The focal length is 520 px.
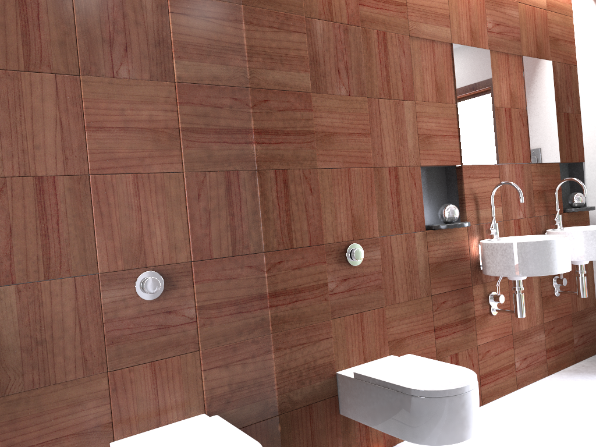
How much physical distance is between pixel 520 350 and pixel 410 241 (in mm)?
380

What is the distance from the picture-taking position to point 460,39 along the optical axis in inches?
46.6

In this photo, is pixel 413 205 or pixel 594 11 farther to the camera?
pixel 413 205

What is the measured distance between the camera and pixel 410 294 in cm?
138

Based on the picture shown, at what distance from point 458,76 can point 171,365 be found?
50.9 inches

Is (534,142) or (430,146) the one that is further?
(430,146)

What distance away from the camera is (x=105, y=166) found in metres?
1.68

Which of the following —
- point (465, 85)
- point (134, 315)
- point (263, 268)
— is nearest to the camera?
point (465, 85)

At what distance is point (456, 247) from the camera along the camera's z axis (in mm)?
1240

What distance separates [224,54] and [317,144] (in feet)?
1.88

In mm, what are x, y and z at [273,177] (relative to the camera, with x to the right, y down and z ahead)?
(-91, -170, 1894)

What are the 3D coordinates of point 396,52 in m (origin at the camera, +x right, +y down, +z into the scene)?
(0.26, -0.45, 1.35)

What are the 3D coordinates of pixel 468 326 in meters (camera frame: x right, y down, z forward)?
(0.41, 0.25, 1.23)

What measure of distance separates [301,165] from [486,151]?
0.72m

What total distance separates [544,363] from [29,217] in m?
1.44

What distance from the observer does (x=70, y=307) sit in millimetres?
1604

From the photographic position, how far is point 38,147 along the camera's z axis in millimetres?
1571

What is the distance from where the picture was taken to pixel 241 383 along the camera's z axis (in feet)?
6.29

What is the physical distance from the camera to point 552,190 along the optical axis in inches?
40.7

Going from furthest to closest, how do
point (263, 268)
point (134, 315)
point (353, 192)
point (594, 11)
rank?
point (263, 268) → point (134, 315) → point (353, 192) → point (594, 11)

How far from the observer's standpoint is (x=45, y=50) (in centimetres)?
159

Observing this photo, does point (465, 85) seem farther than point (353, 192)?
No

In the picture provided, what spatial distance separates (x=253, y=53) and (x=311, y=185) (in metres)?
0.60
